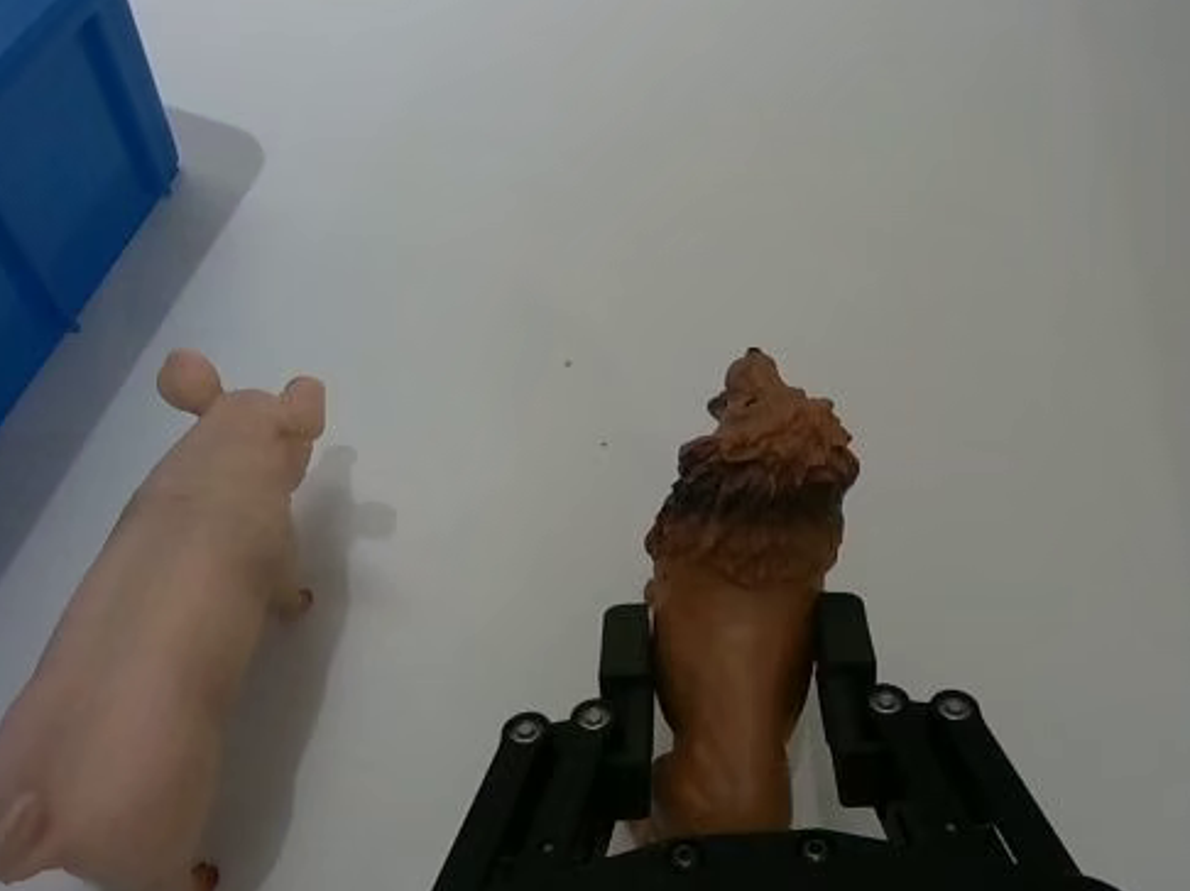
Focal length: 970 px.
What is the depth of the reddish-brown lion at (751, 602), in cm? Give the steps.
True size ≈ 2.8 cm
Opposite edges: (650, 583), (811, 614)
Size in pixels = √((811 - 650)² + (614 - 583)²) = 164 px
Distance from the camera = focal length × true size / size in pixels = 970 × 2.8 / 164 = 16.6 cm
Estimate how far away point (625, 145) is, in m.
0.297
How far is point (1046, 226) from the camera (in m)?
0.299
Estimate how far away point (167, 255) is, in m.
0.248
